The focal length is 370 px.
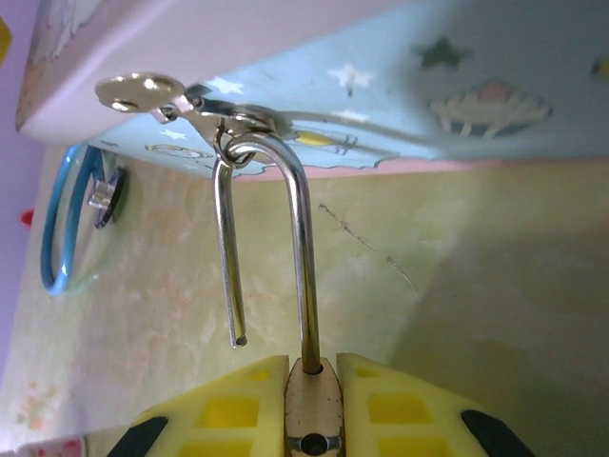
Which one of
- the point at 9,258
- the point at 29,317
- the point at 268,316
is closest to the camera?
the point at 268,316

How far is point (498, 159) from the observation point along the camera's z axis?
0.082m

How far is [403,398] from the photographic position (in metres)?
0.071

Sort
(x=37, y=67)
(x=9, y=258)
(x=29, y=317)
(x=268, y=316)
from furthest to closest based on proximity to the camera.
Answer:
(x=9, y=258), (x=29, y=317), (x=268, y=316), (x=37, y=67)

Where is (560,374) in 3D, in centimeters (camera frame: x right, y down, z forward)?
(4.8, 2.7, 6.9)

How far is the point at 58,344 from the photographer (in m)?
0.313

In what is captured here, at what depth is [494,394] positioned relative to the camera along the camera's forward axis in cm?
7.6

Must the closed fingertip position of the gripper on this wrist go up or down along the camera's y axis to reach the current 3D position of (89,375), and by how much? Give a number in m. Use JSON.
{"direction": "down", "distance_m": 0.062}

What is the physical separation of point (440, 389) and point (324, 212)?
63 mm

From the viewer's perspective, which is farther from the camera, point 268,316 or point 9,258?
point 9,258

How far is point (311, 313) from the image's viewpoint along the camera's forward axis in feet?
0.259

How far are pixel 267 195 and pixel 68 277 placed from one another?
24.4 centimetres

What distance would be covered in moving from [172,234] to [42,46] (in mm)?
109

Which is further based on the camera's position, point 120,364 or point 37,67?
point 120,364

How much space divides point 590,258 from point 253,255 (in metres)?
0.103

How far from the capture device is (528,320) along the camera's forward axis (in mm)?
74

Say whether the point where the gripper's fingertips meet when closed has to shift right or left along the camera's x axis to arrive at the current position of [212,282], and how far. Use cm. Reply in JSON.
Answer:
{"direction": "left", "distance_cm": 4.2}

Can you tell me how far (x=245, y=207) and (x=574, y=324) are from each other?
114 millimetres

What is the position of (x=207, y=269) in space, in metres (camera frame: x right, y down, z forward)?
(-0.044, 0.018, 0.162)

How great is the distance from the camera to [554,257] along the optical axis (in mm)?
72

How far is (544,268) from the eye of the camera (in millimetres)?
73

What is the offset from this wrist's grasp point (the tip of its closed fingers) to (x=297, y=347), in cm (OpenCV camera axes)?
(-0.5, 0.1, 2.4)

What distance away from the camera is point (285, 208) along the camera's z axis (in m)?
0.132

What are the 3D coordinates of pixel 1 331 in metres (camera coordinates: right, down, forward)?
(-0.438, 0.147, 0.525)

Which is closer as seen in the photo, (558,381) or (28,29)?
(558,381)

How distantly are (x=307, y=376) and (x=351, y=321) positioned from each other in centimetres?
2.7

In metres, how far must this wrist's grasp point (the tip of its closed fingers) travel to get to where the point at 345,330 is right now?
0.017
